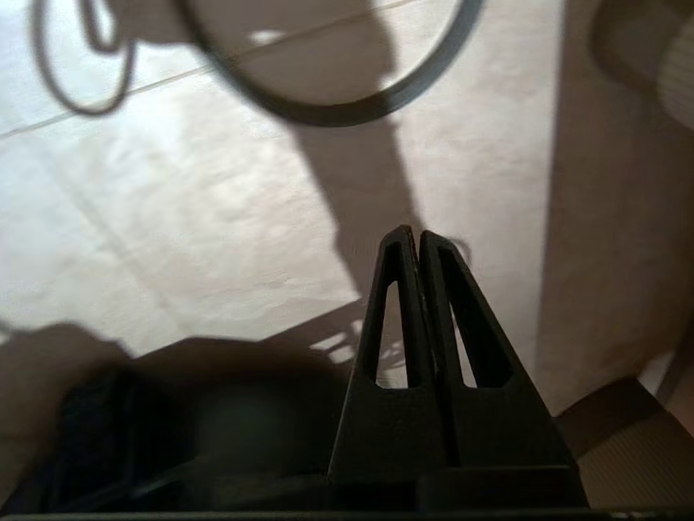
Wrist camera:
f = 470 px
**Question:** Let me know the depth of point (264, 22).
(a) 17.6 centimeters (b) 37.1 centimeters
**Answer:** b

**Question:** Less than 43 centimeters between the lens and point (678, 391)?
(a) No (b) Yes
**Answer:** a

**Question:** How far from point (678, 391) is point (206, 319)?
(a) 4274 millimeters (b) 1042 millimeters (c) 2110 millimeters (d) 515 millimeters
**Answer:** b

